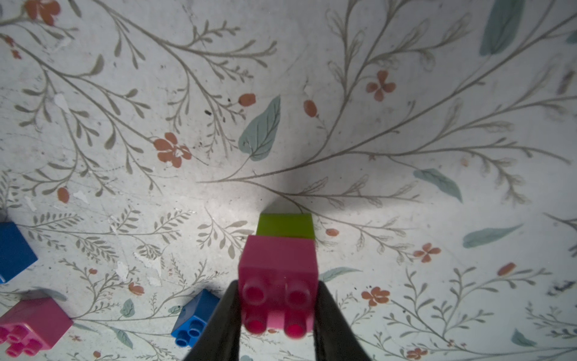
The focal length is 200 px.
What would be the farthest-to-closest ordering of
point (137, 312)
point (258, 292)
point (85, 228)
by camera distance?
1. point (137, 312)
2. point (85, 228)
3. point (258, 292)

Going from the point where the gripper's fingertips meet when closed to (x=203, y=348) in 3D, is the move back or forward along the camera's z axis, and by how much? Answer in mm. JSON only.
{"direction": "back", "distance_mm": 35}

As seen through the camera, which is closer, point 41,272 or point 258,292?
point 258,292

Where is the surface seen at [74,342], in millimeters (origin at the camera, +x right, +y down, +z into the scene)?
(-191, 145, 188)

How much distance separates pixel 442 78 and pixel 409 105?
0.016 metres

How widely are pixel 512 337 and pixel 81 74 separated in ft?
1.075

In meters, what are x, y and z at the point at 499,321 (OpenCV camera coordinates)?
(0.165, 0.102, 0.152)

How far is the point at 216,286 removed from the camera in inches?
5.96

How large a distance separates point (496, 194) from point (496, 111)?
1.78 inches

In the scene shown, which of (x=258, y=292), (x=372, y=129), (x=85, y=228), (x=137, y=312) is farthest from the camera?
(x=137, y=312)

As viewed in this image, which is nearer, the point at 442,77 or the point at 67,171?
the point at 442,77

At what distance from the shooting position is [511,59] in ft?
0.288

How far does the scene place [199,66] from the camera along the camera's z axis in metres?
0.094

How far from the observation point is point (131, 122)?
10.6cm

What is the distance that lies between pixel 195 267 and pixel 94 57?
0.126 metres

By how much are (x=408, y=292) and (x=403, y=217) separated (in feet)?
0.206

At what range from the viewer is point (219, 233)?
0.432 feet

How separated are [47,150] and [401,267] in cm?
22.6

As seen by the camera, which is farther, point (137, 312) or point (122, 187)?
point (137, 312)

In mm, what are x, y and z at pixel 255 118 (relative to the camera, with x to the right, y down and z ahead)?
(-12, -28, 102)

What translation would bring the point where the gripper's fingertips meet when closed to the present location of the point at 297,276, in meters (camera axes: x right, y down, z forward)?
(0.006, -0.014, -0.017)

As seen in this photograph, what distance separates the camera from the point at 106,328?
178 millimetres

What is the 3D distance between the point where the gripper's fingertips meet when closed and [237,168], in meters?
0.063

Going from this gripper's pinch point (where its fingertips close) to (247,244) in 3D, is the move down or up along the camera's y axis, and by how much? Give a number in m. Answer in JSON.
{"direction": "up", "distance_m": 0.022}

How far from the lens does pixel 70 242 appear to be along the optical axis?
0.140 metres

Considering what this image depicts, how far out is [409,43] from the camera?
3.44 inches

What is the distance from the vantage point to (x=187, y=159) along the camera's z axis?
0.370 ft
